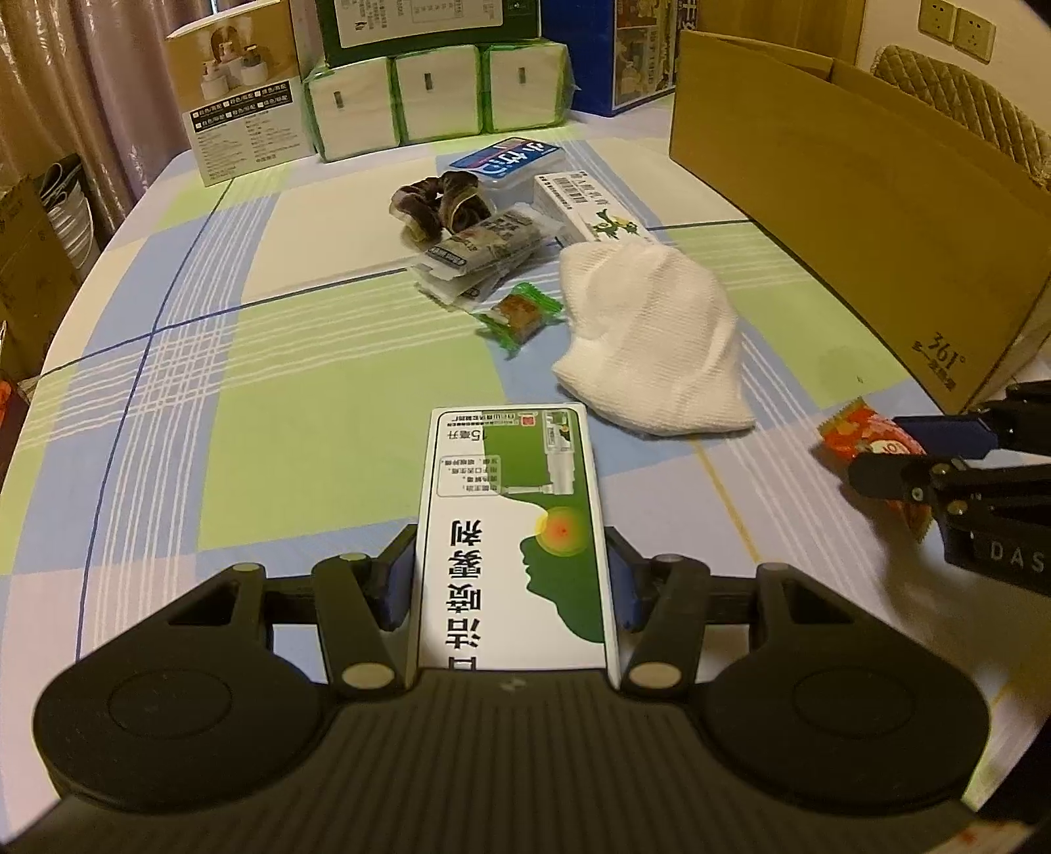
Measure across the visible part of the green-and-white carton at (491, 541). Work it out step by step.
Real span ≈ 5.4 cm
Opposite edges: (417, 541), (606, 543)
Span in pixels = √((606 − 417)² + (543 − 541)²) = 189 px
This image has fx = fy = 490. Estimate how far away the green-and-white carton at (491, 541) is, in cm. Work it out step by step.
Depth = focal length × real span / span in pixels = 490 × 5.4 / 189 = 14.0 cm
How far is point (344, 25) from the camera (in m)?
0.315
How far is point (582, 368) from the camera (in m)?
0.206
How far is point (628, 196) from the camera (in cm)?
34.9
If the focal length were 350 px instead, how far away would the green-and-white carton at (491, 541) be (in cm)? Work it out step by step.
Depth = focal length × real span / span in pixels = 350 × 5.4 / 189 = 10.0 cm
